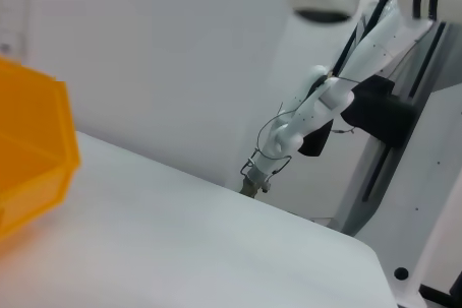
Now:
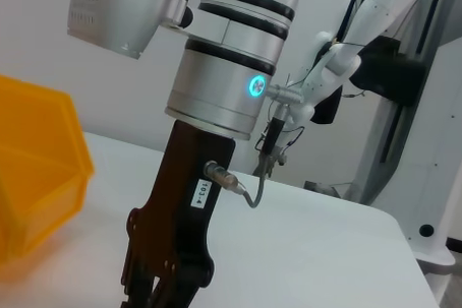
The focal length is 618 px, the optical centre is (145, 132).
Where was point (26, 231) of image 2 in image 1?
[6, 213]
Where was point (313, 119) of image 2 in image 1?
[301, 150]
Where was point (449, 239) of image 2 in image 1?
[422, 286]
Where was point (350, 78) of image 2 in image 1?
[341, 113]
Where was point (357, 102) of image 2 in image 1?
[345, 140]
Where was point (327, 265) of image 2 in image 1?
[304, 287]
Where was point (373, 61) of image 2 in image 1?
[366, 99]
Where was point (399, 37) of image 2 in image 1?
[393, 78]
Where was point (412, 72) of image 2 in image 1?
[403, 114]
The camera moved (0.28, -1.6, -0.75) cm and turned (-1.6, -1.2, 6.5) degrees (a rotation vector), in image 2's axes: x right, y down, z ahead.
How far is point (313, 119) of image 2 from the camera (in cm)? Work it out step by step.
In image 1: (301, 150)
Lens distortion: small
Without the rotation = (301, 150) rotated by (1.6, 1.2, -6.5) degrees = (315, 114)
Shift in y = 114 − 119 = -5 px, too small to triangulate
Estimated depth ≈ 206.0 cm
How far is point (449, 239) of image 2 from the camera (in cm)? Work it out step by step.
In image 1: (422, 286)
Lens distortion: small
Without the rotation = (422, 286) rotated by (1.6, 1.2, -6.5) degrees = (451, 236)
Shift in y = 236 − 239 = -3 px, too small to triangulate
Estimated depth ≈ 271.8 cm
